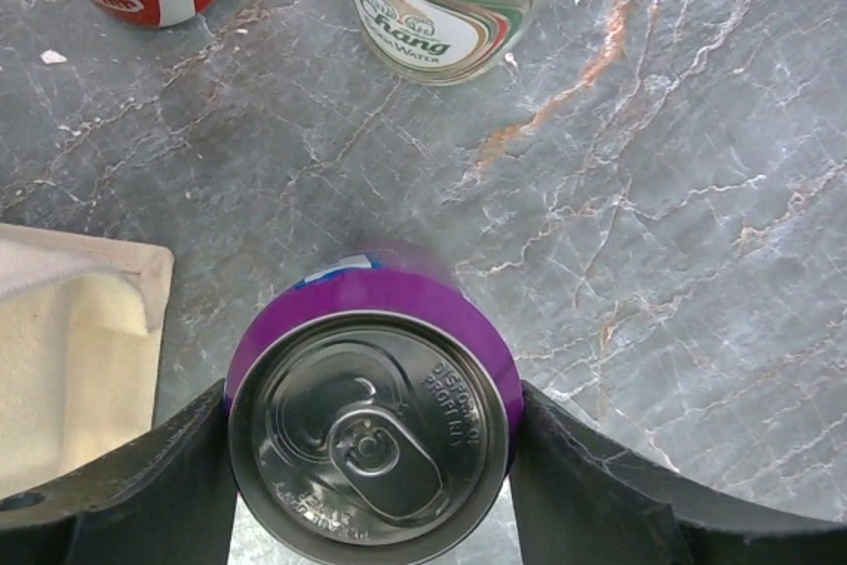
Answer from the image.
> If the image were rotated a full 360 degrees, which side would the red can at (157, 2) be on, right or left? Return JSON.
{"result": "left"}
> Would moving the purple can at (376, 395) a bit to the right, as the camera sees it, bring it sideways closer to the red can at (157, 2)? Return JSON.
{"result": "no"}
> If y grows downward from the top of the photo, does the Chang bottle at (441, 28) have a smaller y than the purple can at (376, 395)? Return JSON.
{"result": "yes"}
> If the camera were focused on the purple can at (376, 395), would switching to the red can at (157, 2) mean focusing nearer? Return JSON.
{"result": "no"}
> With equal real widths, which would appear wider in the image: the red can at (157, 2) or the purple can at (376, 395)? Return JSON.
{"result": "the purple can"}
